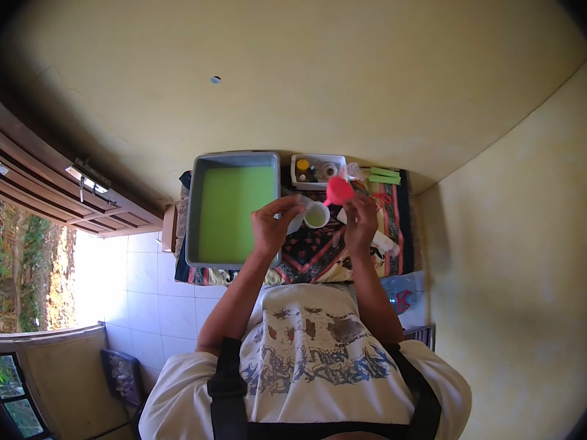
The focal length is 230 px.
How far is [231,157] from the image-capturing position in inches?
30.03

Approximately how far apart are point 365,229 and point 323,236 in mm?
323

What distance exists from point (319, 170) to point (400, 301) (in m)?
0.763

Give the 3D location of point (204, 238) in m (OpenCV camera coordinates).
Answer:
(-0.349, 0.071, 0.840)

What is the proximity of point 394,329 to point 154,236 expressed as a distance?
64.39 inches

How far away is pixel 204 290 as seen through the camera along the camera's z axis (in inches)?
54.42

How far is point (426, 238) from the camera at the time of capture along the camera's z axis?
1201 millimetres

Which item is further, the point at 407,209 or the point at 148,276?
the point at 148,276

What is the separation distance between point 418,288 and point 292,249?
3.054 ft

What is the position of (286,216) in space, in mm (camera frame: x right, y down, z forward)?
(-13, -7, 446)

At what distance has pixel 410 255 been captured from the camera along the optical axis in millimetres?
845

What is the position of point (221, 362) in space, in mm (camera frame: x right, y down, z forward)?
(-110, 217, 281)

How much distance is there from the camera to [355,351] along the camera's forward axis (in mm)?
279

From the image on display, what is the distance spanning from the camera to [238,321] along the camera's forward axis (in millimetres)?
416

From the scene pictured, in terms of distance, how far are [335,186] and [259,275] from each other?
283mm

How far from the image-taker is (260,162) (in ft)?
2.597

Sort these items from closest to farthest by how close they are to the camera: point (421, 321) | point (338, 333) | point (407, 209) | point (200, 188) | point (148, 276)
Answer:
point (338, 333) → point (200, 188) → point (407, 209) → point (421, 321) → point (148, 276)

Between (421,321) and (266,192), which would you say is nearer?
(266,192)

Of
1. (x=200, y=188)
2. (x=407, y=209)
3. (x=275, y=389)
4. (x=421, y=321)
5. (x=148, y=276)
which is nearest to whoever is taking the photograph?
(x=275, y=389)

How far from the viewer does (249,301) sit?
43.4 centimetres

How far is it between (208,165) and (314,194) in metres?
0.419

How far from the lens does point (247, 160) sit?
78.2 centimetres
